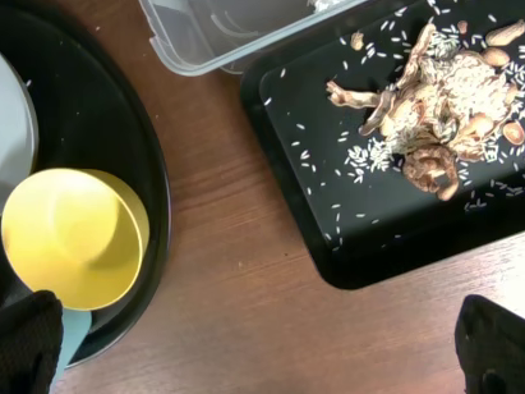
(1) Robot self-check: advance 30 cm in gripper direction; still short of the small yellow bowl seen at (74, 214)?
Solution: Nope
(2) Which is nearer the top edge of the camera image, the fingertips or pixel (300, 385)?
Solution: The fingertips
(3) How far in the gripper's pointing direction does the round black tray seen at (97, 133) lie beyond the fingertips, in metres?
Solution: About 0.260 m
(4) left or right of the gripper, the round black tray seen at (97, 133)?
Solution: Left
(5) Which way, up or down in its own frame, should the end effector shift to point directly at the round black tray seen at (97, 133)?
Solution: Down
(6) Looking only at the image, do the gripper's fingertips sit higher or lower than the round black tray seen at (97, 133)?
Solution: Lower
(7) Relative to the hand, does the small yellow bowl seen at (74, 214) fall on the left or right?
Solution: Left
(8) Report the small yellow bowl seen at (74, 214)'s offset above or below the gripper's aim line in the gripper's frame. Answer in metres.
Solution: Down 0.123 m
